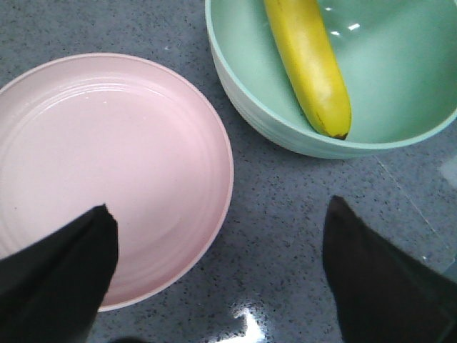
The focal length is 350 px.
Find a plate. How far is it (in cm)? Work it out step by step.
Pixel: (113, 130)
Endpoints: (116, 54), (116, 308)
Apparent size = 308 - 54 = 254 px
Real size ≈ 19.4 cm
Distance = focal length * real size / apparent size = 350 * 19.4 / 254 = 26.7 cm
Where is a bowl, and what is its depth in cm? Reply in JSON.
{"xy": [395, 46], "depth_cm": 29.6}
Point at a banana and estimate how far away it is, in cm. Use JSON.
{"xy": [295, 21], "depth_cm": 27.4}
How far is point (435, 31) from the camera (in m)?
0.27
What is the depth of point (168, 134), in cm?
29.5
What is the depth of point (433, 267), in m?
0.29
